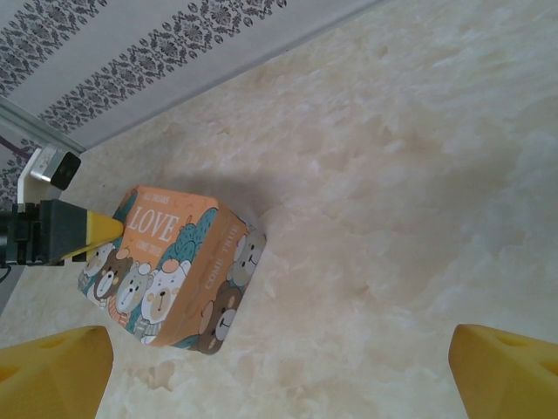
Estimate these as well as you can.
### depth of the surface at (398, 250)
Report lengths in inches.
Depth: 10.1 in.

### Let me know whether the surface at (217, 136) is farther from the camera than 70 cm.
No

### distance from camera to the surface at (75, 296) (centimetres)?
The surface at (75, 296) sits about 51.1 cm away.

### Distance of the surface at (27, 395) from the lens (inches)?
Close to 2.5 in.

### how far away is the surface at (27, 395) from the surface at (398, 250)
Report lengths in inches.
Looks like 9.3 in.

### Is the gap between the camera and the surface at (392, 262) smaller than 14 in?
Yes

